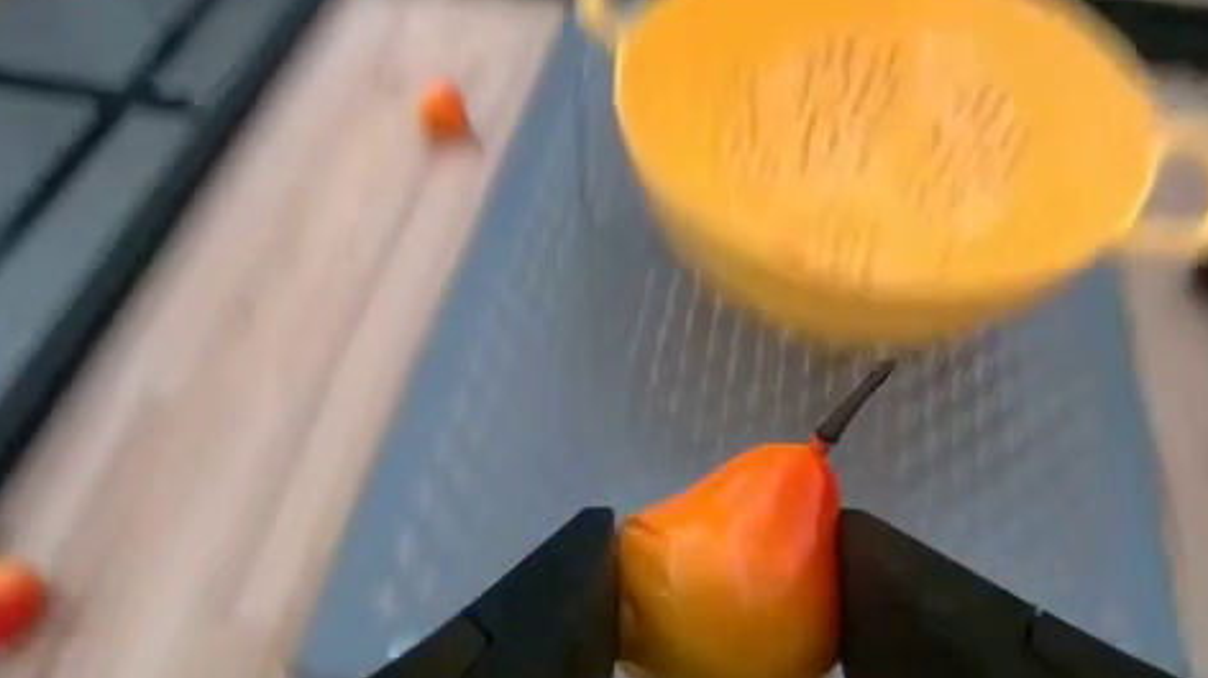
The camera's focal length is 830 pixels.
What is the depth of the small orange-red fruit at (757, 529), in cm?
9.8
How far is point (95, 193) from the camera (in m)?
1.659
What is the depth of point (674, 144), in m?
0.266
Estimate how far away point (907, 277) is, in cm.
19.3
